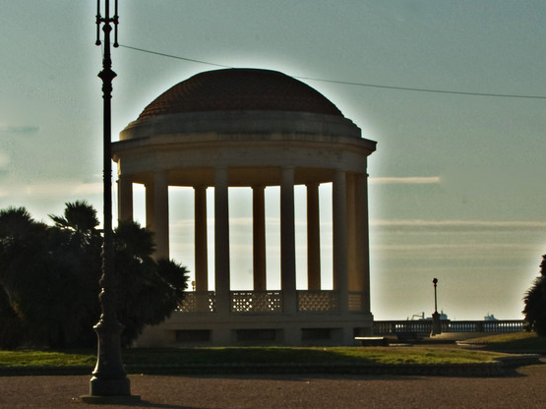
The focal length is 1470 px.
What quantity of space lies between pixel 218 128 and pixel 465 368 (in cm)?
2350

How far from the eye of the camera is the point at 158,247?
54987mm

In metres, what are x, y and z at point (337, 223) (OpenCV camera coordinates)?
(2.44, 0.72, 55.45)

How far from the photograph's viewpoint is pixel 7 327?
43.9 m

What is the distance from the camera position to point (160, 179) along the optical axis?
181ft

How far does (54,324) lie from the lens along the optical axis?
138 feet

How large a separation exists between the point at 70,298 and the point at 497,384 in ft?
56.8

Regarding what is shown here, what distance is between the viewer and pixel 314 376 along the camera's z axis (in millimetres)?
32201

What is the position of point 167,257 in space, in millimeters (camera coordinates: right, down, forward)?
(-3990, 1997, 55545)

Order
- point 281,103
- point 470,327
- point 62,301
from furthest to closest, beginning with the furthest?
1. point 470,327
2. point 281,103
3. point 62,301

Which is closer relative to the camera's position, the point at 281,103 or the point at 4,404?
the point at 4,404

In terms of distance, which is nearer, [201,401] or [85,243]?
[201,401]

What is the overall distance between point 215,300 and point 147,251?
32.8ft

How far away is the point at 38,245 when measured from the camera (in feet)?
140

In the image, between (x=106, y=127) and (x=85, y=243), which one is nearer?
(x=106, y=127)

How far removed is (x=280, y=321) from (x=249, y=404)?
100 ft

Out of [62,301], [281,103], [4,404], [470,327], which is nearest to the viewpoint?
[4,404]

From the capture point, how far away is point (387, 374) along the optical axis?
32750mm

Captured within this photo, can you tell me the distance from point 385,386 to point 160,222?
94.5ft

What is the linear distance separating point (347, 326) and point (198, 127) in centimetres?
923

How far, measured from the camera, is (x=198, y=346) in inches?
2054

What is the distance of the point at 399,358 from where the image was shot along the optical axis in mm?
34646

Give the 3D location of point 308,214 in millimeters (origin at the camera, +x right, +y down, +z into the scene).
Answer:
(1420, 414, 59112)
